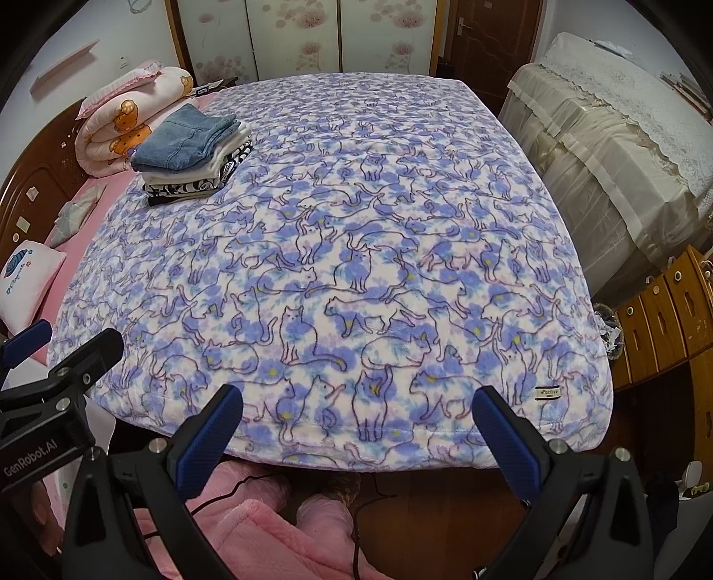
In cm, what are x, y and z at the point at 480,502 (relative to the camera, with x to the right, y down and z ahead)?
(50.4, 79.8, 82.2)

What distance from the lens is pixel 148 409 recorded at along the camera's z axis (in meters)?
0.400

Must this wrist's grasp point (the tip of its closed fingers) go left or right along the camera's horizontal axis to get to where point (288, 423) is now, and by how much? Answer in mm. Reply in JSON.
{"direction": "left", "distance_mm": 111}

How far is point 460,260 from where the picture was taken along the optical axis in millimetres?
542

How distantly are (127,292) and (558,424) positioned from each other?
1.014 m

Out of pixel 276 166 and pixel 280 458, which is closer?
pixel 280 458

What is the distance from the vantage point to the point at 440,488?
868mm

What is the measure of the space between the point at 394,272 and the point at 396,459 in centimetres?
34.3

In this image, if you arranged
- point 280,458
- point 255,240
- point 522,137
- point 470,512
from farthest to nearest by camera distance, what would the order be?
point 522,137 → point 470,512 → point 255,240 → point 280,458

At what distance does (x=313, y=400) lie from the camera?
0.414m

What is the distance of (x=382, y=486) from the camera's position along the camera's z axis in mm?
875

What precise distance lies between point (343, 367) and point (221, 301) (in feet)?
0.924

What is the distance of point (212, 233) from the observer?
59.0cm

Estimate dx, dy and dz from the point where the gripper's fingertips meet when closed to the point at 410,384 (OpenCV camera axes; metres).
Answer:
(0.086, 0.091, 0.299)

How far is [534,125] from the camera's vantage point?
1.172 metres

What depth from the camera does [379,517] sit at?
818 millimetres

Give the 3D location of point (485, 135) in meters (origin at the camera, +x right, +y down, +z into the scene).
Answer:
(0.483, -0.643, 0.795)

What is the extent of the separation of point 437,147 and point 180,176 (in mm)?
795

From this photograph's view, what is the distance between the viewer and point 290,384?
0.425 meters

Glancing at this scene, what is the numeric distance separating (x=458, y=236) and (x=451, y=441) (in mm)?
421

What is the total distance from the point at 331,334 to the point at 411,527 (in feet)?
3.000

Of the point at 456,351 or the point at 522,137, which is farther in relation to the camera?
the point at 522,137

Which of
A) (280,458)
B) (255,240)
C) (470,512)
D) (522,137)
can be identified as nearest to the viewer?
(280,458)

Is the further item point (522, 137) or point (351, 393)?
point (522, 137)

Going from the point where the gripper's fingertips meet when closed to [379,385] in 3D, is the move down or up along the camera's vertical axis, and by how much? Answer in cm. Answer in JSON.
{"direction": "down", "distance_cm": 9.1}

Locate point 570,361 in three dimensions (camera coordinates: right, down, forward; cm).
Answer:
(43.2, 11.1, 42.2)

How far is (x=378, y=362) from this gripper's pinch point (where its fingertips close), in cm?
32.3
